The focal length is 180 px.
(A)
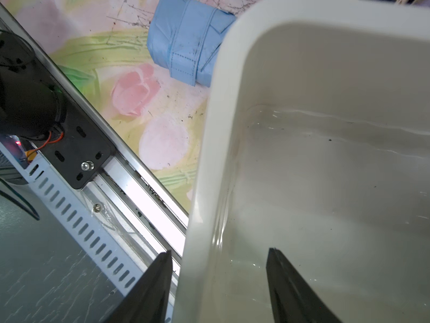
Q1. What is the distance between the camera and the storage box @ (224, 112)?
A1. about 7.8 cm

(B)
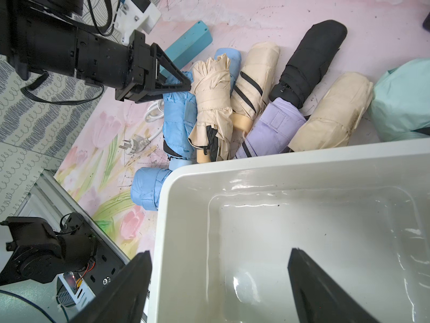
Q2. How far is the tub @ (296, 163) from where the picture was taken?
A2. about 16.6 cm

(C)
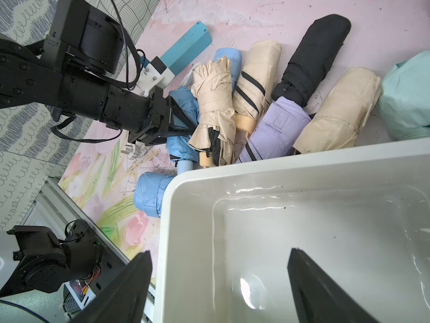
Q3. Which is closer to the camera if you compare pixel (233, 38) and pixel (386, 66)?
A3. pixel (386, 66)

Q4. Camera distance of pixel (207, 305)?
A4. about 23.9 cm

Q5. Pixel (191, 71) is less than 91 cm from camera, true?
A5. yes

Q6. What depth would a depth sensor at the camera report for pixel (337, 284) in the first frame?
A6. about 21.2 cm

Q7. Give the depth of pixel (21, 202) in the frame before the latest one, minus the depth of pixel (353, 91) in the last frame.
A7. 29.1 cm

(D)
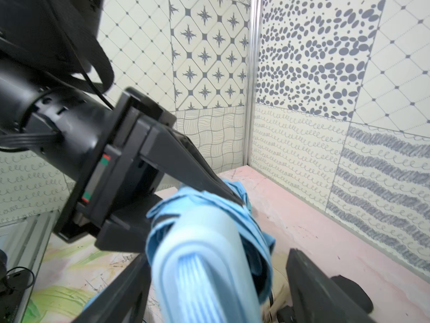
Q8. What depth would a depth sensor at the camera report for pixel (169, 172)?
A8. about 11.1 cm

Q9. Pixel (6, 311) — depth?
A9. about 31.8 cm

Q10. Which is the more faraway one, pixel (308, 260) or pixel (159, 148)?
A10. pixel (159, 148)

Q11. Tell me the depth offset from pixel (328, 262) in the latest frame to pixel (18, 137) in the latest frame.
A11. about -30.1 cm

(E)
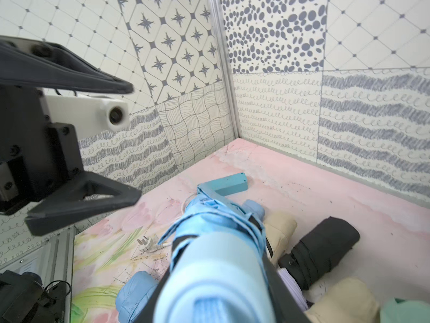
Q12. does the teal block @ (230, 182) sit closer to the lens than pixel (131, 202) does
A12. no

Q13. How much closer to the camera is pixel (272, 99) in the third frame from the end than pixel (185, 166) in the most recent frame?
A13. 47.7 cm

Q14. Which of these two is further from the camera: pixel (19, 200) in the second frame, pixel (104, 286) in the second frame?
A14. pixel (19, 200) in the second frame

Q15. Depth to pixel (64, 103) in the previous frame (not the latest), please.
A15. about 12.4 cm

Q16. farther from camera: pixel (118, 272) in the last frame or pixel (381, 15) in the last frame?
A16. pixel (118, 272) in the last frame

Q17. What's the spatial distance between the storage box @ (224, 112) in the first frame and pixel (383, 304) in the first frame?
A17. about 28.5 cm

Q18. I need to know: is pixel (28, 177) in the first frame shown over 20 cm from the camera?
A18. yes

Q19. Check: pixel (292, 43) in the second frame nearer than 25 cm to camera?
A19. no

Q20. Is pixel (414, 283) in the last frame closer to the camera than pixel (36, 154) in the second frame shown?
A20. yes

